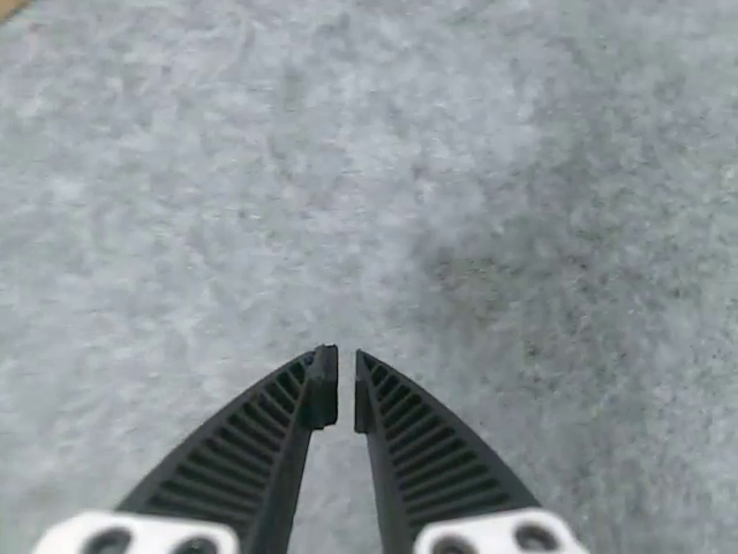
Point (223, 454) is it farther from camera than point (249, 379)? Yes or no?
No.
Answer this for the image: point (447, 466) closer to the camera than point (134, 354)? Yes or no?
Yes.
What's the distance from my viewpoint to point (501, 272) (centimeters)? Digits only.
20
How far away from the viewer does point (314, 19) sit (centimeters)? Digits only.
22
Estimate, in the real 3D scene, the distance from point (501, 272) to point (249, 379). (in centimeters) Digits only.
10
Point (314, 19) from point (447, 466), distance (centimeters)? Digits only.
19
